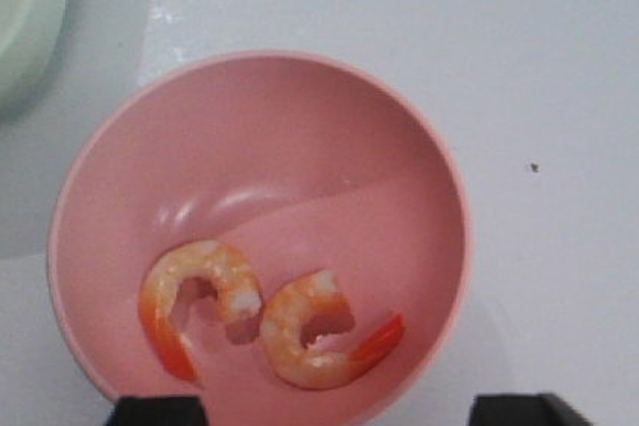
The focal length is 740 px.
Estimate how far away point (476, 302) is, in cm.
28.2
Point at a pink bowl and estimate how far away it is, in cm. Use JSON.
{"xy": [289, 157], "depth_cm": 28.4}
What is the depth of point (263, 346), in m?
0.268
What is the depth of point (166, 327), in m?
0.265
